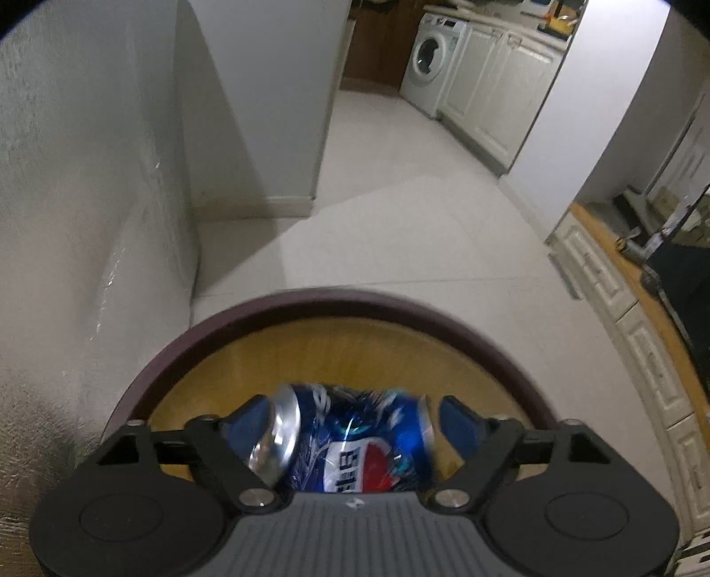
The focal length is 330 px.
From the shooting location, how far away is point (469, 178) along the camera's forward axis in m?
1.52

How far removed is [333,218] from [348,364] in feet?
3.01

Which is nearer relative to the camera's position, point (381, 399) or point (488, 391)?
point (381, 399)

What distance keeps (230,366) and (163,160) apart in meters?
0.53

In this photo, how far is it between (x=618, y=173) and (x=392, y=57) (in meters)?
2.17

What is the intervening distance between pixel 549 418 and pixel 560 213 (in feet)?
4.72

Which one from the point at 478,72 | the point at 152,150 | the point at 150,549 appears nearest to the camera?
the point at 150,549

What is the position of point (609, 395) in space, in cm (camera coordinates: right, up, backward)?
(88.6, -24.8, -88.5)

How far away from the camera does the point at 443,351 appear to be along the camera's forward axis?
0.670ft

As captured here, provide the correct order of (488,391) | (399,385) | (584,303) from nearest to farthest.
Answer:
(488,391), (399,385), (584,303)

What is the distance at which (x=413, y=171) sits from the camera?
140.1cm

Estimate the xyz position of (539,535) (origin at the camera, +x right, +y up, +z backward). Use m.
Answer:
(0.033, -0.038, -0.044)

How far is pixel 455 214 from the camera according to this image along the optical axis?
4.112ft

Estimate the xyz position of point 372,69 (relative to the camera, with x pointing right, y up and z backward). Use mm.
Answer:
(153, 2225, -2258)

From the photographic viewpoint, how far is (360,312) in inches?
7.77

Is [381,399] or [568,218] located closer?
[381,399]

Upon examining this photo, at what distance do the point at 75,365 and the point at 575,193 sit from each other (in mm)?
1622

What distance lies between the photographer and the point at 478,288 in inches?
40.19

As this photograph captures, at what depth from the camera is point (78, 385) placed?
221 millimetres

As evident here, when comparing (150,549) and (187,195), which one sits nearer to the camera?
(150,549)

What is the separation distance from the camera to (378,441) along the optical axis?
12.2cm

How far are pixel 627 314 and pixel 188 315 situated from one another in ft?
4.81

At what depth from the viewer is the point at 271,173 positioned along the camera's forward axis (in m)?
0.89
